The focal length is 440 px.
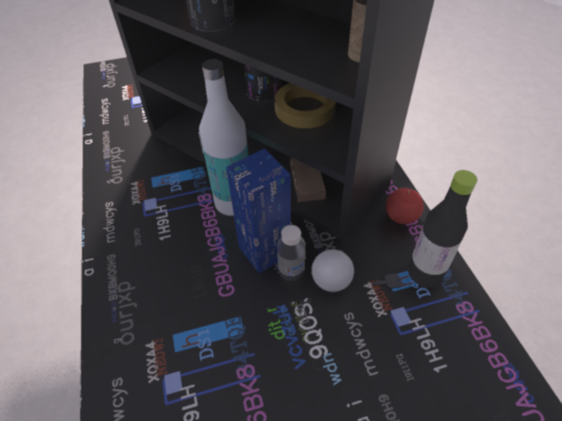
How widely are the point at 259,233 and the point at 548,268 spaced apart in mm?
1609

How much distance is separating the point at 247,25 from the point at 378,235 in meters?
0.430

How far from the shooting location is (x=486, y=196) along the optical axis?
207.1cm

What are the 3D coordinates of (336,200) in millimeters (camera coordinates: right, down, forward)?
(108, -20, 846)

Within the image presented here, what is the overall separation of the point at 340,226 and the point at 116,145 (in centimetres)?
55.1

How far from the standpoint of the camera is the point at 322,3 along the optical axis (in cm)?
71.3

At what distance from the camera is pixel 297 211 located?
0.835m

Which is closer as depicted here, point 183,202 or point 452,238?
point 452,238

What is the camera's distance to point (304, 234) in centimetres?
81.3

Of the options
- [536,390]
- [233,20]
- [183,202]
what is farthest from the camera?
[183,202]

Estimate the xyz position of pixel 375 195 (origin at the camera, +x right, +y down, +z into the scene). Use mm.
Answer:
(178, -29, 825)

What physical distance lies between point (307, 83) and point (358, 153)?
0.404 feet

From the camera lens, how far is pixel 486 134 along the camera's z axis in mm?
2356

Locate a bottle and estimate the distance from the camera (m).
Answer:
(443, 232), 0.629 m

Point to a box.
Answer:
(306,181)

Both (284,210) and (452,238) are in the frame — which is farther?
(284,210)

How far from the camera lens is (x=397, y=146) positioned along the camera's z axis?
79.1 cm

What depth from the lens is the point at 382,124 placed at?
667 mm

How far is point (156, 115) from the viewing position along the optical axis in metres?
0.978
